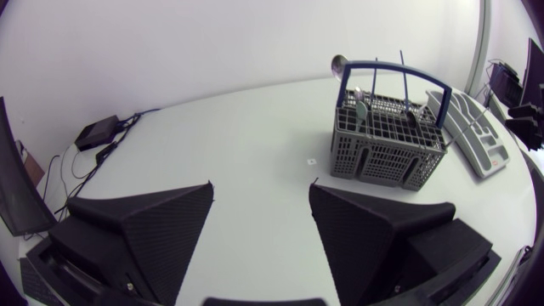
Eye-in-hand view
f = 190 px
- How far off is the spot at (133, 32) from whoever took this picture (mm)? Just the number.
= 470
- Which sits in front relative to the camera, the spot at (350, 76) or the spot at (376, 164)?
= spot at (376, 164)
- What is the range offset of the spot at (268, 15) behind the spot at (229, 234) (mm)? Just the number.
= 218
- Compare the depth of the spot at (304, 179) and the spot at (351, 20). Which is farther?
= spot at (351, 20)
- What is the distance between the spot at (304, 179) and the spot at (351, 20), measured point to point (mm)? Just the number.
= 583
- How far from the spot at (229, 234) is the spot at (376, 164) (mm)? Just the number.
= 288
